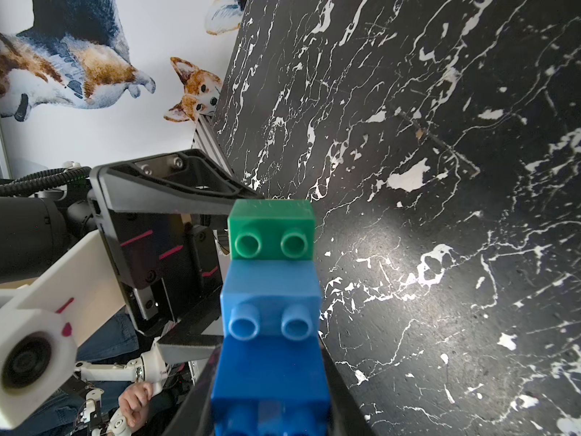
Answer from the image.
the dark blue brick seen at (268, 378) depth (from camera): 0.068 meters
point (96, 89) depth (from camera): 0.532 meters
point (369, 235) depth (from camera): 0.288 meters
